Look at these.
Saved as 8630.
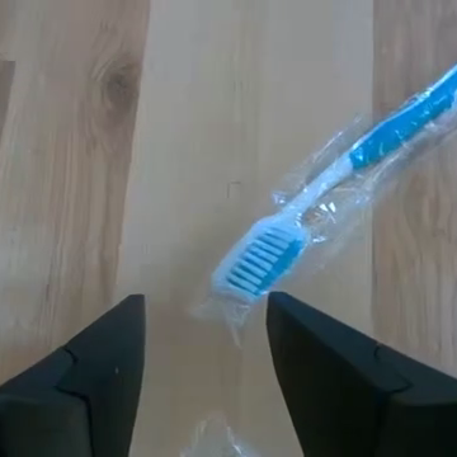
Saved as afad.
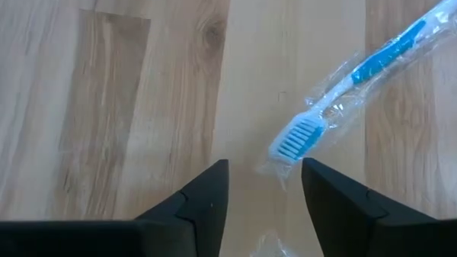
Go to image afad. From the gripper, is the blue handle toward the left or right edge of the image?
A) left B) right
B)
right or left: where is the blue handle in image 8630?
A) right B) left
A)
